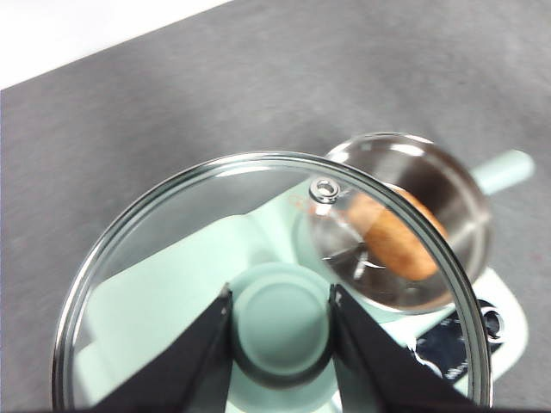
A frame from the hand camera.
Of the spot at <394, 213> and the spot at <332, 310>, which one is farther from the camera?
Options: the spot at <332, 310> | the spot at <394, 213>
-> the spot at <394, 213>
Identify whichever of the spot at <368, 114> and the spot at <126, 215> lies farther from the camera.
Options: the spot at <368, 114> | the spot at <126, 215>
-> the spot at <368, 114>
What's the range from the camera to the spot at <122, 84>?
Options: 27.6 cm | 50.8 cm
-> 50.8 cm
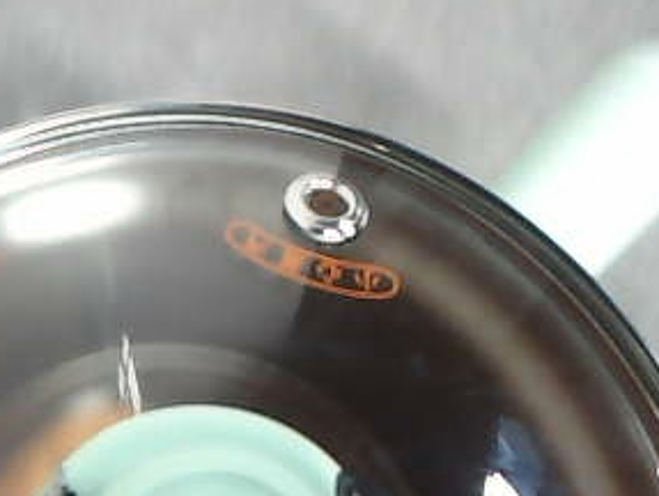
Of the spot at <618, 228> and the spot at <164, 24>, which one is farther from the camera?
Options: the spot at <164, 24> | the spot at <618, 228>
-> the spot at <164, 24>
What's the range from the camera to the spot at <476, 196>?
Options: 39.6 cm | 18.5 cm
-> 18.5 cm
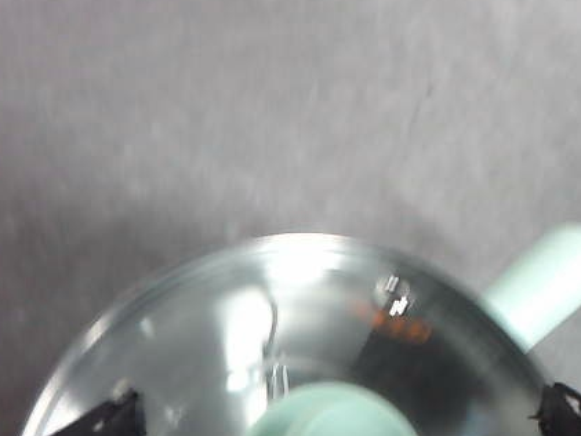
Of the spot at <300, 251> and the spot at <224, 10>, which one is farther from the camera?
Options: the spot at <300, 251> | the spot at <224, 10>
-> the spot at <224, 10>
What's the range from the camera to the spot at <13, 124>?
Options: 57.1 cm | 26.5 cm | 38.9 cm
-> 38.9 cm
